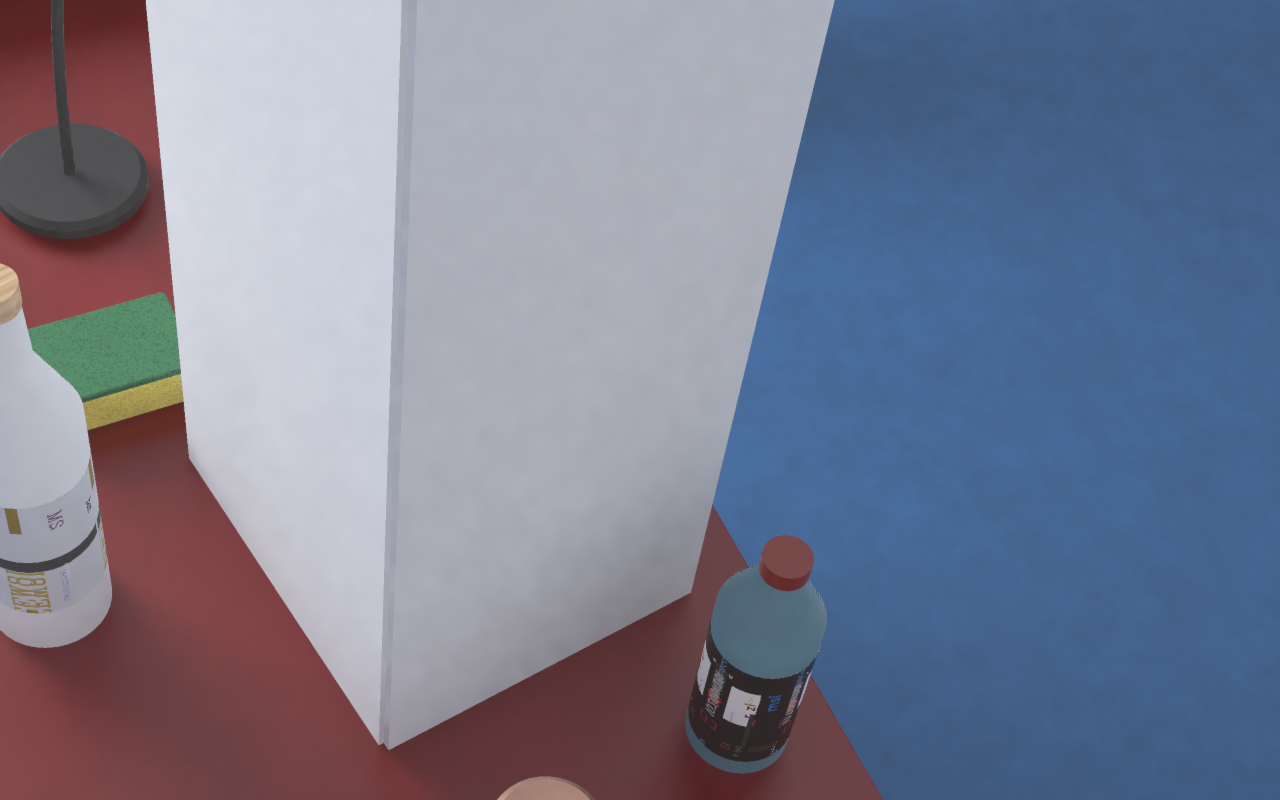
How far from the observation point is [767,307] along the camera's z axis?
2.721m

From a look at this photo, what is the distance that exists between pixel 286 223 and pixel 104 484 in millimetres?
411

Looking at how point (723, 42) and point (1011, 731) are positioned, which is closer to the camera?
point (723, 42)

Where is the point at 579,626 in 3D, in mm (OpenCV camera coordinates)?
(-39, 145, 1295)

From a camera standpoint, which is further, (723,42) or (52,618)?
(52,618)

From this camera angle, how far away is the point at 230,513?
134.6 cm

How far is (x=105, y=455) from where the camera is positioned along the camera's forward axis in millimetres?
1375

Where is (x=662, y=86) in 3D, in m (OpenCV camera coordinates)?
(0.010, -0.145, 0.934)

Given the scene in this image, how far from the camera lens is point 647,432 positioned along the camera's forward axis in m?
1.163

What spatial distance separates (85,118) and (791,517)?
117.6 cm

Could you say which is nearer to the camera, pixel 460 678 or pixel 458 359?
pixel 458 359

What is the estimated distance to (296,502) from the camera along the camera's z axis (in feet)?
3.949

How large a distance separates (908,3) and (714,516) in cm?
193.0

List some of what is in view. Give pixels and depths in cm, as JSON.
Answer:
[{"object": "bottle", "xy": [757, 659], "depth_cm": 117.5}]

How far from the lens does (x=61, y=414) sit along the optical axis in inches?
44.91

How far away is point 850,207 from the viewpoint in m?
2.861

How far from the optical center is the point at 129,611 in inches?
51.21

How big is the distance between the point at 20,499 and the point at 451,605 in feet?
0.831
